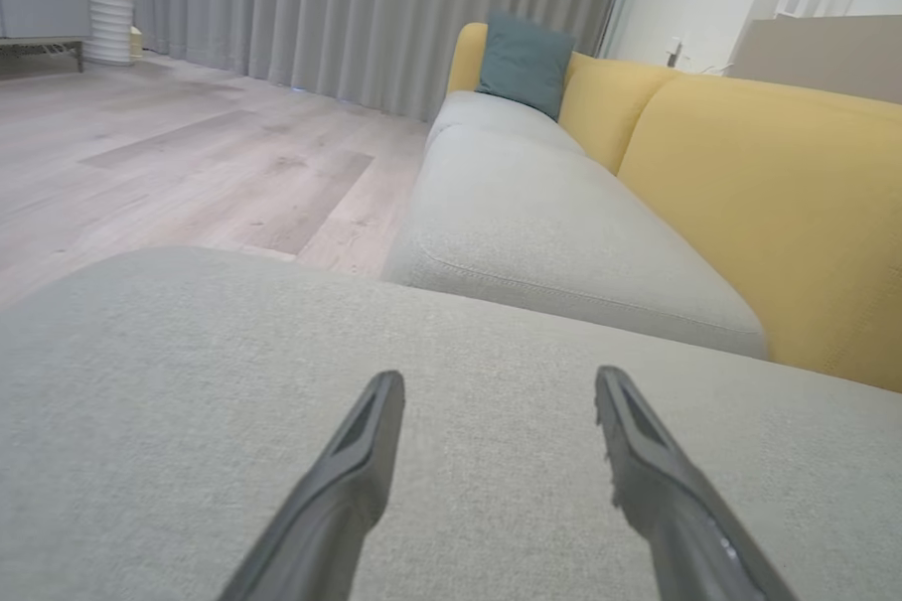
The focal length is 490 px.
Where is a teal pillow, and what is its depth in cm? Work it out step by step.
Position in the image: (522, 62)
Edge pixels: (483, 56), (565, 74)
Apparent span = sqrt((565 - 483)^2 + (74 - 56)^2) = 84 px
True span: about 44.2 cm
Distance = focal length * true span / apparent span = 490 * 44.2 / 84 = 257.8 cm
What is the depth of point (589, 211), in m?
0.87
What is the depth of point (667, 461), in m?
0.08
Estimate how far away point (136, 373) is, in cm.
26.8
